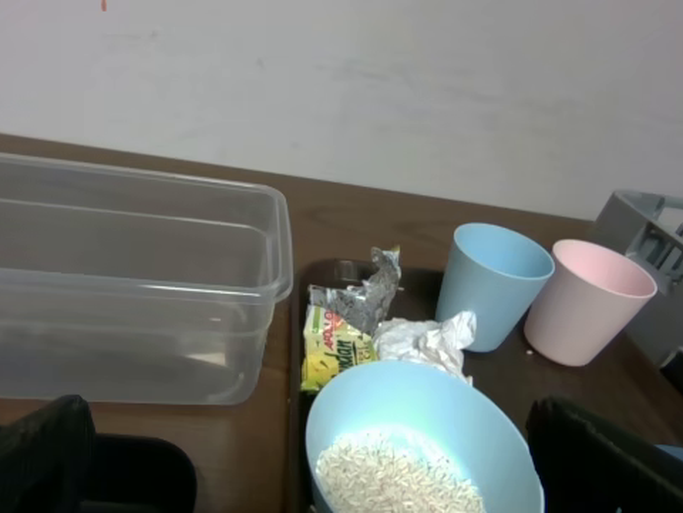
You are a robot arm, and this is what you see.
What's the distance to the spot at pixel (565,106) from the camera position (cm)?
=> 59.5 cm
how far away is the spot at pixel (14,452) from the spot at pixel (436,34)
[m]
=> 0.570 m
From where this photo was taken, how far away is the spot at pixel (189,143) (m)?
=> 0.576 m
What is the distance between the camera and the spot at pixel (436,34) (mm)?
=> 536 mm
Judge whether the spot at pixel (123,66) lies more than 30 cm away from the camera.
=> yes
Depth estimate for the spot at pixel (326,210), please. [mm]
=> 545 mm
